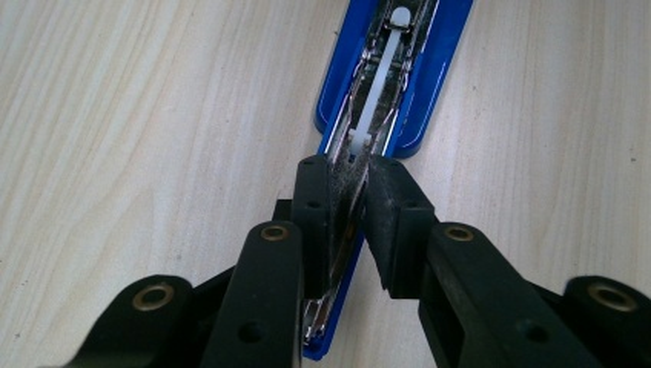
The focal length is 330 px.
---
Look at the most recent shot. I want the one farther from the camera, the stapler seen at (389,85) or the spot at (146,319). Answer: stapler seen at (389,85)
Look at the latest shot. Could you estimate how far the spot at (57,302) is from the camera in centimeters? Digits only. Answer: 13.9
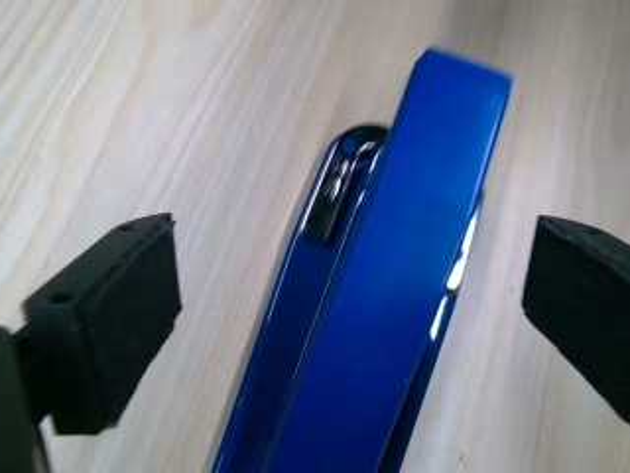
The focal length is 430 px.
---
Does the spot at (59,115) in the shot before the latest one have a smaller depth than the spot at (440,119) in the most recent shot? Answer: Nope.
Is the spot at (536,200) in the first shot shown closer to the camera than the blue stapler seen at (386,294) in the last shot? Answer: Nope.
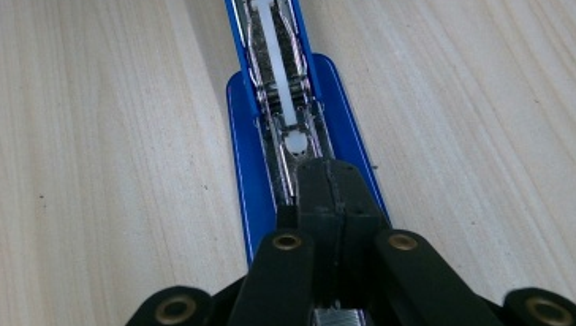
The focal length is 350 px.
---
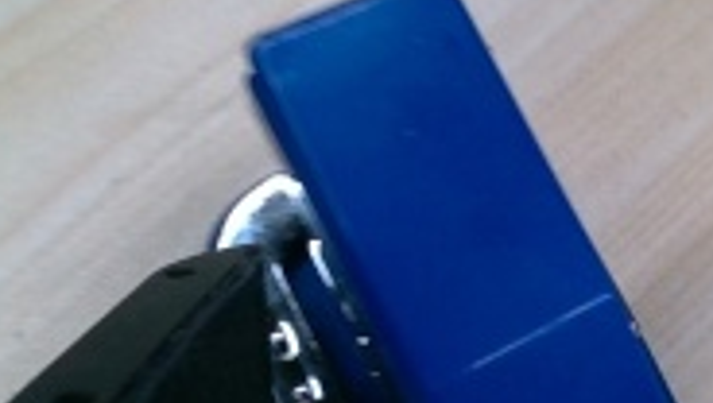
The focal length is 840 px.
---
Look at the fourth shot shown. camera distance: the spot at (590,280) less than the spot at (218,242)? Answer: Yep.
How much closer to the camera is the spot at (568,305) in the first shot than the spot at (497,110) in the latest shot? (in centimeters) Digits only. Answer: 2.4
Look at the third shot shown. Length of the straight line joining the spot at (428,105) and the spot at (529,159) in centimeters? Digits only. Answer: 4.6
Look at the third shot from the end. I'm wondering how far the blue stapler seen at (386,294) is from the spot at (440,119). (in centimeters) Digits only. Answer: 4.2
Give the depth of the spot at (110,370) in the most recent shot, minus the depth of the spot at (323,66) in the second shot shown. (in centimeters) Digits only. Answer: -9.7
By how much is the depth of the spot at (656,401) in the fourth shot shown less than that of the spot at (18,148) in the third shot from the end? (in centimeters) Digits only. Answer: 7.6
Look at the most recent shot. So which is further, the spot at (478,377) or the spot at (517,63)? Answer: spot at (517,63)
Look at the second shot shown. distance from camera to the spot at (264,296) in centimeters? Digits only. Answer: 14.2
